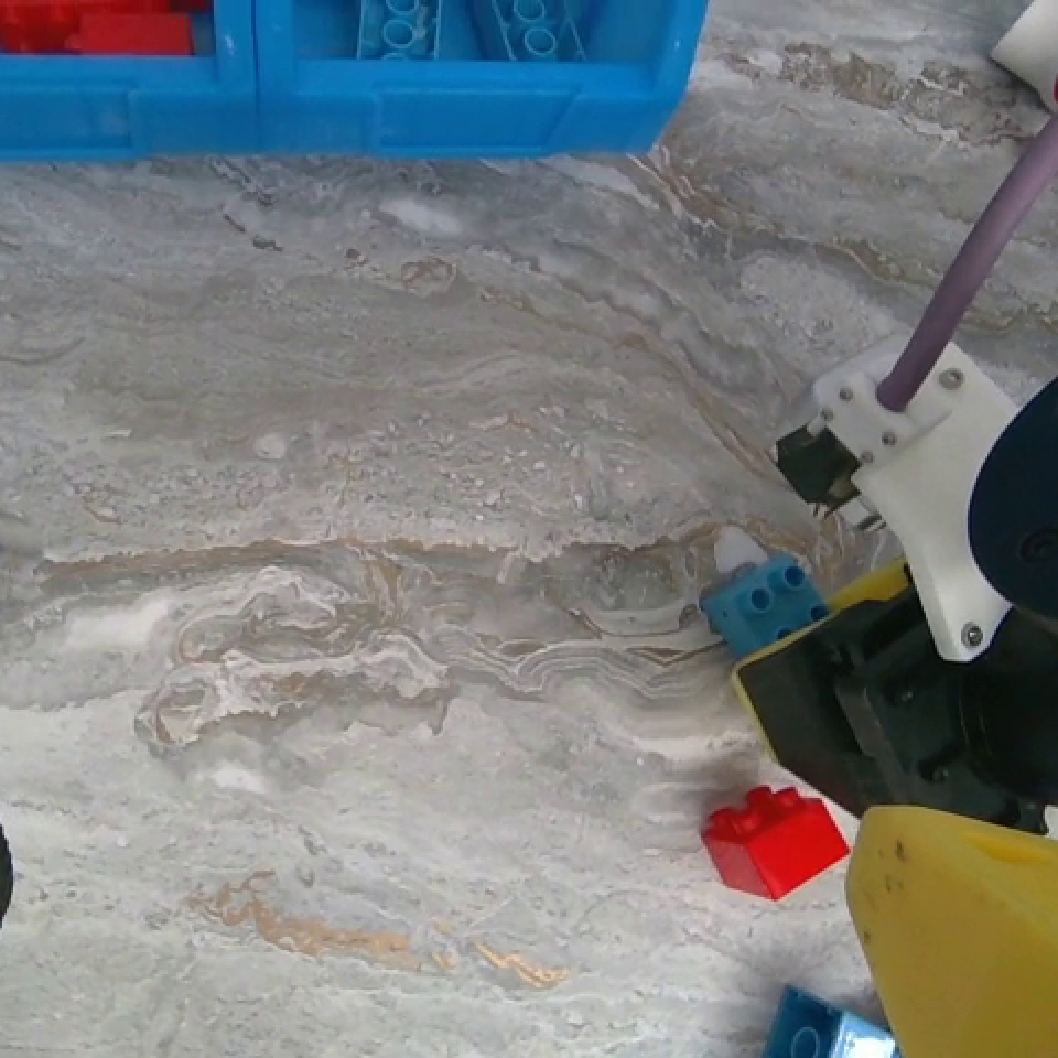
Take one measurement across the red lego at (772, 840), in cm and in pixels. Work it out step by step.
Actual size ≈ 3.2 cm
Edges: (746, 796), (799, 885)
Apparent size = sqrt((799 - 746)^2 + (885 - 796)^2) = 104 px
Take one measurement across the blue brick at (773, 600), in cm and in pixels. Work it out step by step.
Actual size ≈ 3.6 cm
Edges: (715, 630), (810, 582)
Apparent size = sqrt((810 - 715)^2 + (630 - 582)^2) = 106 px
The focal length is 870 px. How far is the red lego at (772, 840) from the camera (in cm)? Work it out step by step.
Depth = focal length * actual size / apparent size = 870 * 3.2 / 104 = 26.8 cm
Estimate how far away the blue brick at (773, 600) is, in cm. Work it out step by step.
Depth = focal length * actual size / apparent size = 870 * 3.6 / 106 = 29.5 cm
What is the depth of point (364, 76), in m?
0.29
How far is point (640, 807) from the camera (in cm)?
30.0
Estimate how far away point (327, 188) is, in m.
0.34
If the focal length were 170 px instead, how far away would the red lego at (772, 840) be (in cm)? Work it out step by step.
Depth = focal length * actual size / apparent size = 170 * 3.2 / 104 = 5.2 cm
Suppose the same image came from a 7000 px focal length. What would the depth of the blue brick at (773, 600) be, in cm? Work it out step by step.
Depth = focal length * actual size / apparent size = 7000 * 3.6 / 106 = 237.7 cm
